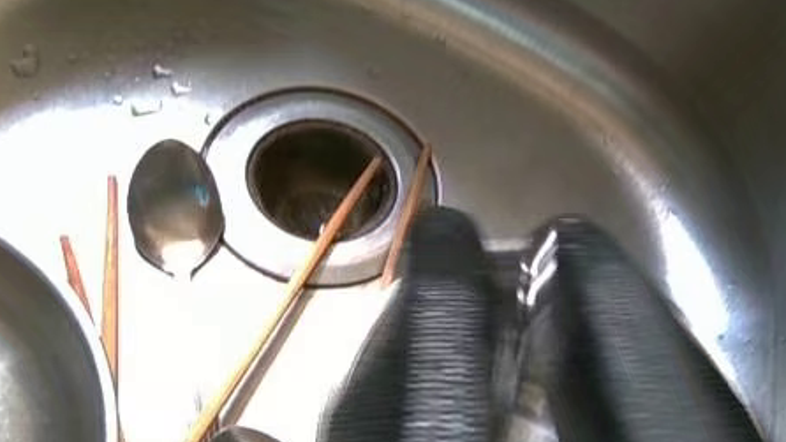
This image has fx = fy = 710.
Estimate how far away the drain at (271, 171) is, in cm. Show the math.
Physical span ≈ 9.1 cm
Edge pixels: (203, 149), (397, 214)
Span in pixels = sqrt((397 - 203)^2 + (214 - 149)^2) = 205 px
Distance from the camera = focal length * physical span / span in pixels = 710 * 9.1 / 205 = 31.5 cm
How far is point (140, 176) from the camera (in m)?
0.293
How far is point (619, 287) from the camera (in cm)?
7.6
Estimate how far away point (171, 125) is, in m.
0.315
